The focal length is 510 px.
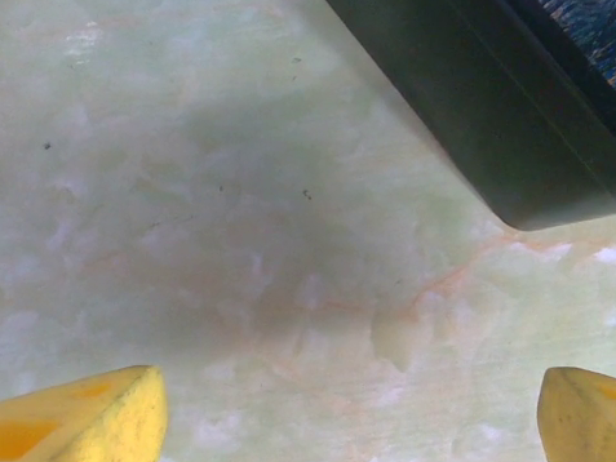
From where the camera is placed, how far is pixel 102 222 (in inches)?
6.88

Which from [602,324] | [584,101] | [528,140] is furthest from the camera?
[602,324]

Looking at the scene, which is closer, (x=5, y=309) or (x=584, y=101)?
(x=584, y=101)

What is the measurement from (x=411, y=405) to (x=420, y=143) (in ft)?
0.288

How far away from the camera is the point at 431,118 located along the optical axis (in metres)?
0.164

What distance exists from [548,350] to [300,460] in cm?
8.9

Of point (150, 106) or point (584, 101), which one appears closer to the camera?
point (584, 101)

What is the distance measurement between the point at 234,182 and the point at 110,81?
56 mm

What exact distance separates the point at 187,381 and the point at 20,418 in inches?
3.82

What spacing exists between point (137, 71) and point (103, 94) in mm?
14

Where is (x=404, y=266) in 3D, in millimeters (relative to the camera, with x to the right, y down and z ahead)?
(33, 12, 170)

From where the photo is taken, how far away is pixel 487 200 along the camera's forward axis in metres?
0.168

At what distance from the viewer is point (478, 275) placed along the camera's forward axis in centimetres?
16.9

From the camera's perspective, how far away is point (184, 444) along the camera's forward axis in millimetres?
168

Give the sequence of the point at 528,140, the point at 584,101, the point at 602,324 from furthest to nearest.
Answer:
the point at 602,324, the point at 528,140, the point at 584,101

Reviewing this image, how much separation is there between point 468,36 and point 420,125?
0.205 feet

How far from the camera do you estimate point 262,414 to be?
16.8 centimetres

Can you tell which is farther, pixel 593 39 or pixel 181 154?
pixel 181 154

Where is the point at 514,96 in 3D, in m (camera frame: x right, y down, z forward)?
(0.047, -0.031, 0.111)

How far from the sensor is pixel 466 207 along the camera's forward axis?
0.561ft

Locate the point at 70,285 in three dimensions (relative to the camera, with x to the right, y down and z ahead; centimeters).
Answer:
(-7.8, 1.8, 17.4)

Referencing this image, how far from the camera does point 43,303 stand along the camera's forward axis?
0.569ft

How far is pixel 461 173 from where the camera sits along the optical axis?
172 mm
